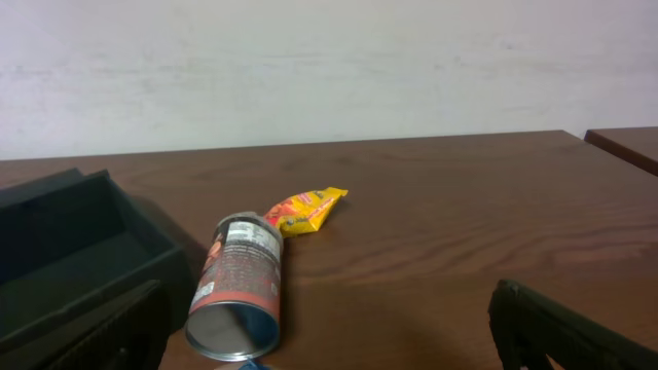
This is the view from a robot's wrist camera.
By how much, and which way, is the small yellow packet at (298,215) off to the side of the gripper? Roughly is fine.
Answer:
For the fingers to line up with the small yellow packet at (298,215), the hand should shift 3cm to the left.
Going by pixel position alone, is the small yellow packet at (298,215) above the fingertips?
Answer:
Yes.
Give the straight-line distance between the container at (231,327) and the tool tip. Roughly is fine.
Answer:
Straight-line range from the fingertips to the container at (231,327): 17cm.
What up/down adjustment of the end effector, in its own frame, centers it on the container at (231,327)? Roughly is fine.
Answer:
For the arm to point straight at the container at (231,327), its up/down shift in the gripper's own frame is 12cm down.
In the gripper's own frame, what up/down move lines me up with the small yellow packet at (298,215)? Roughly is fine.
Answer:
The up/down offset of the small yellow packet at (298,215) from the tool axis, in the gripper's own frame, is 12cm down.
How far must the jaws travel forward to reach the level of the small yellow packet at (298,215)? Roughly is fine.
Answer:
The approach-axis offset between the TCP and the small yellow packet at (298,215) is 25cm.
